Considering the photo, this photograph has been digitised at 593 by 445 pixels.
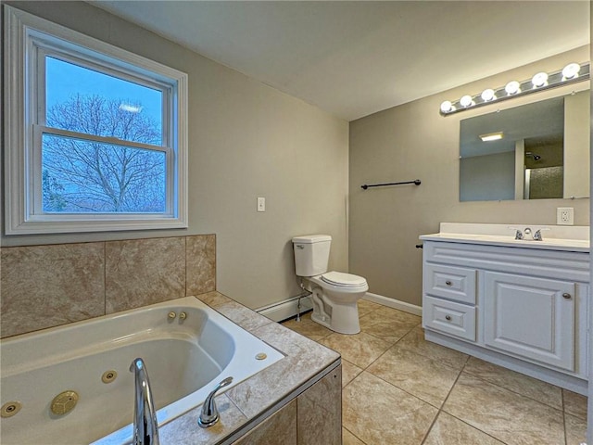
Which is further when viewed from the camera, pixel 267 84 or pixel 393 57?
pixel 267 84

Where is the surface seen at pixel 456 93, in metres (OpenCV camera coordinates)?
(1.42, -1.15, 2.17)

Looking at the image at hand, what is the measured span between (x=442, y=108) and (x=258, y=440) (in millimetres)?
2658

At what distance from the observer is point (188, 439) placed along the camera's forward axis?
660 mm

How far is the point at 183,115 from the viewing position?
5.43 ft

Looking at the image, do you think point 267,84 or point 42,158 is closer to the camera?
point 42,158

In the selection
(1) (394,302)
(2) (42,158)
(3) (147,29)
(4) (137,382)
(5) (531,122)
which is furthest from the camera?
(1) (394,302)

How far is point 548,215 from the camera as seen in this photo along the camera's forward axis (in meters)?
1.76

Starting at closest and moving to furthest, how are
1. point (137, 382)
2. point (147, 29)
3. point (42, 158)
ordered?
point (137, 382), point (42, 158), point (147, 29)

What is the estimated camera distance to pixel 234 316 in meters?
1.39

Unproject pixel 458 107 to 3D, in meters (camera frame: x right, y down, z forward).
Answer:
(1.42, -1.01, 2.14)

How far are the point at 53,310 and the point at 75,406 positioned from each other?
48 cm

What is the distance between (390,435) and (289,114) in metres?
2.40

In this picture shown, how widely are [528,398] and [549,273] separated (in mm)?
711

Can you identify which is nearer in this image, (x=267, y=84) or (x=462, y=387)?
(x=462, y=387)

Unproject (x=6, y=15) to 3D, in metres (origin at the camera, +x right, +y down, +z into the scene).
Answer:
(-1.32, -0.94, 1.11)

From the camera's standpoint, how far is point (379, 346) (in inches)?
74.7

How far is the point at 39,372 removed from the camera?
1.09 m

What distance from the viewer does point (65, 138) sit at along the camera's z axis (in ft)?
4.34

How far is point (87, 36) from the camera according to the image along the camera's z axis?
1306 mm

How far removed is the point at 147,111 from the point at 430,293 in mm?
2443

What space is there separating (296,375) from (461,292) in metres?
1.48

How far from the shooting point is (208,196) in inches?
71.2
